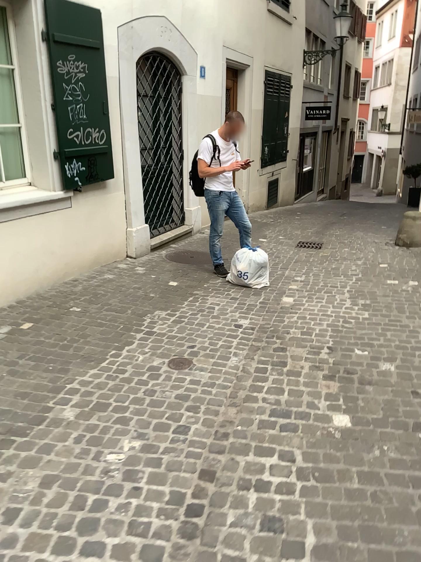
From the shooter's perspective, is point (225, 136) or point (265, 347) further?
point (225, 136)

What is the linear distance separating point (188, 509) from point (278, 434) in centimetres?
66

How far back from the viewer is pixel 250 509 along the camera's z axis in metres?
1.95

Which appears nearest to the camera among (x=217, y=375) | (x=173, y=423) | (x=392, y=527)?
(x=392, y=527)

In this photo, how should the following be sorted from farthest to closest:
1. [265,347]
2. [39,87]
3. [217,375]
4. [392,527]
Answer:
[39,87] → [265,347] → [217,375] → [392,527]

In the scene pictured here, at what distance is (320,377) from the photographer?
2.98 meters

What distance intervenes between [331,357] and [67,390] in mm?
1748

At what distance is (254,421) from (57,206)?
300cm

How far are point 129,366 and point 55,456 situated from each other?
93 cm

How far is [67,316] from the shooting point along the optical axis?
3.92 m

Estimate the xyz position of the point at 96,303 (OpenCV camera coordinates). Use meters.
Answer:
(-1.04, 0.21, 4.23)

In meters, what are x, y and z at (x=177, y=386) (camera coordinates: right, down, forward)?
(-0.21, 0.66, 2.89)

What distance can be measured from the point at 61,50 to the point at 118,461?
3.78m

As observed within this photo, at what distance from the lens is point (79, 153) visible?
15.2 feet

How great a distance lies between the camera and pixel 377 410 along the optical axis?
2600mm

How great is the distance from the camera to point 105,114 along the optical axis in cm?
478

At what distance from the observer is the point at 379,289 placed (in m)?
4.62

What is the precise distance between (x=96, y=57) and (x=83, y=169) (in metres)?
1.08

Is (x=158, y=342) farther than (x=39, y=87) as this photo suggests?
No

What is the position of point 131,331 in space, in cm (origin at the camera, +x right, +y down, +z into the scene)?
(-62, 41, 367)

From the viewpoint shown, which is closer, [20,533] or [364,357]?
[20,533]

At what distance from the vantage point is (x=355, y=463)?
7.19 feet

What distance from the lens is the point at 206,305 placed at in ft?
14.0
